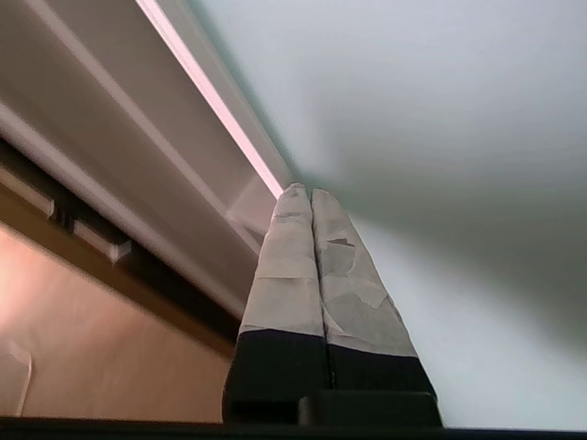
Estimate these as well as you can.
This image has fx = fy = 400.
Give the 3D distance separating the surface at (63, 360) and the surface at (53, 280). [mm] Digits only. 467
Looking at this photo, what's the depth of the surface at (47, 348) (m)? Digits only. 1.445
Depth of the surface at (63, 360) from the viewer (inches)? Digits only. 54.2
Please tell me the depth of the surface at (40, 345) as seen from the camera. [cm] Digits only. 146.6
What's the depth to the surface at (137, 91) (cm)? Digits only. 51.9
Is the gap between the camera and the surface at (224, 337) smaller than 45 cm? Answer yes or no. no
